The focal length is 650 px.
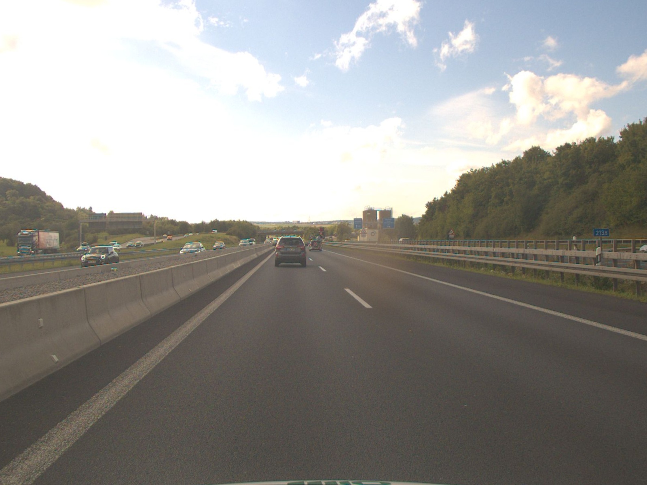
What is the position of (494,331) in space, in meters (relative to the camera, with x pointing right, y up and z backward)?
(2.94, -1.45, -11.32)

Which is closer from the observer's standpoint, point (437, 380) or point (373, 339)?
point (437, 380)

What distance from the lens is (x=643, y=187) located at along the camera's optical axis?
176 feet

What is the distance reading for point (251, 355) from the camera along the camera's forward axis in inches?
344

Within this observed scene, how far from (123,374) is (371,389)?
281 cm

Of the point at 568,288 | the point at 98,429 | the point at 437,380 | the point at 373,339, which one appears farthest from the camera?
the point at 568,288

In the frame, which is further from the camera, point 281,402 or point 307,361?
point 307,361

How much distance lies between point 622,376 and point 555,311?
272 inches

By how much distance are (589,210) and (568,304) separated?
58432 millimetres

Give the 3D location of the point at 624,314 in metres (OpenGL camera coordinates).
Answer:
(6.34, -1.44, -13.98)

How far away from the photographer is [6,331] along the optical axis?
21.4 ft

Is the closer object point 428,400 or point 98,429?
point 98,429

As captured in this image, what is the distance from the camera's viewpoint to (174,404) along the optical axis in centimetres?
610

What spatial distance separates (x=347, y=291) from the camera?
19825mm

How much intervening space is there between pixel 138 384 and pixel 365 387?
240 cm

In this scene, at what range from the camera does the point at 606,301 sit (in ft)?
55.3

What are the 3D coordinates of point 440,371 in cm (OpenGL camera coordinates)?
(140, -146, -782)

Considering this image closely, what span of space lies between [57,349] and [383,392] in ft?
12.4

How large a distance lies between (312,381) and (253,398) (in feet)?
3.09

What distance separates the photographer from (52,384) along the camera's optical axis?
6861 millimetres

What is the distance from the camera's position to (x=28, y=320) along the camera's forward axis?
708 cm

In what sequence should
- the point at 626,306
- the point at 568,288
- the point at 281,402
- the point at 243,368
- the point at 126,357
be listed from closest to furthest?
the point at 281,402
the point at 243,368
the point at 126,357
the point at 626,306
the point at 568,288

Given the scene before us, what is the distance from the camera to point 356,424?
5.59 meters
